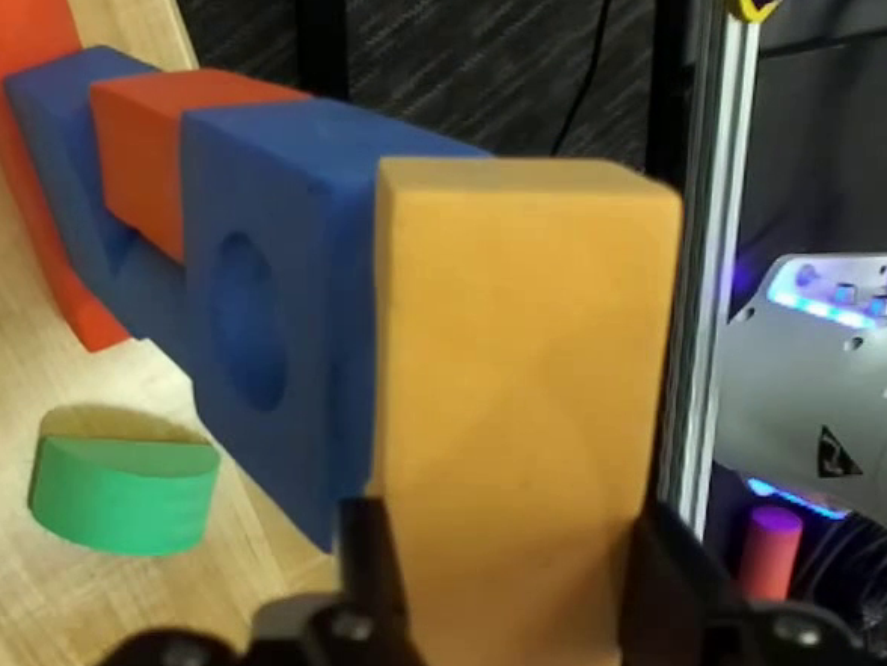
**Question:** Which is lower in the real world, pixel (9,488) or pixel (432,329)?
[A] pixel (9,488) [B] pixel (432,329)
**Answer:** [A] pixel (9,488)

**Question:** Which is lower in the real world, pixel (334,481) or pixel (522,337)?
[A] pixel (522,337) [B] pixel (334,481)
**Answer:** [B] pixel (334,481)

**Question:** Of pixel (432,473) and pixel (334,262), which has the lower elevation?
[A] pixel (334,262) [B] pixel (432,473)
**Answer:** [A] pixel (334,262)

